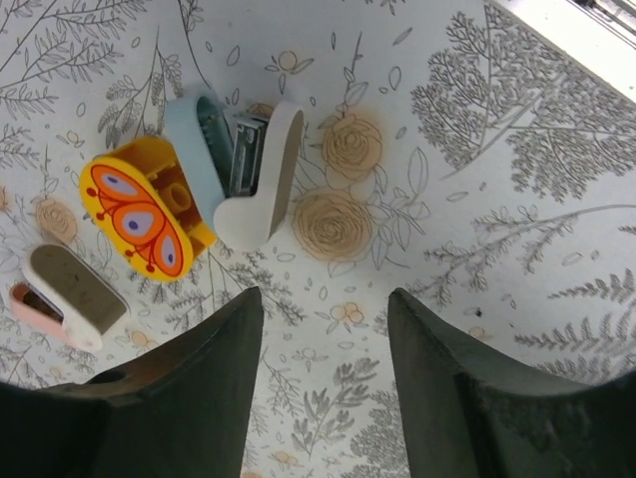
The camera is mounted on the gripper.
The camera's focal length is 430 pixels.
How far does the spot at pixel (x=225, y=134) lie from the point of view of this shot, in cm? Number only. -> 18.7
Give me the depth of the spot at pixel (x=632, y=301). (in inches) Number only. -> 7.6
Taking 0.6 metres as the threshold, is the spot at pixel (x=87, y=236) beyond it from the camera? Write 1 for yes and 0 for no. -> 0
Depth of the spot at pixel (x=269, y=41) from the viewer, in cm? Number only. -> 17.5
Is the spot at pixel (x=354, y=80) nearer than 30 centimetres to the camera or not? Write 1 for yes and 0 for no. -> 1
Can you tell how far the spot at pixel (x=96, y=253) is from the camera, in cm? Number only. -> 25.2
